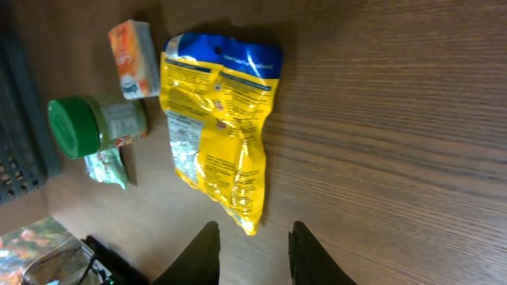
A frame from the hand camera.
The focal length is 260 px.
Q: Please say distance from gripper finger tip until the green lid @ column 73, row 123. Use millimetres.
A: 245 mm
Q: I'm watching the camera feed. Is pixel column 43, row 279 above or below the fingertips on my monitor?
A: below
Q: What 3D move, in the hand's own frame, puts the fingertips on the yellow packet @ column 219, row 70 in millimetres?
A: 28 mm to the left, 36 mm up, 148 mm forward
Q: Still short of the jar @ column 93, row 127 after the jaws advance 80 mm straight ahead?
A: yes
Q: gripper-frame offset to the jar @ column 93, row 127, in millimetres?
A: 166 mm to the left, 26 mm down, 176 mm forward
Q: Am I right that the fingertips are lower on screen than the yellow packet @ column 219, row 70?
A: yes
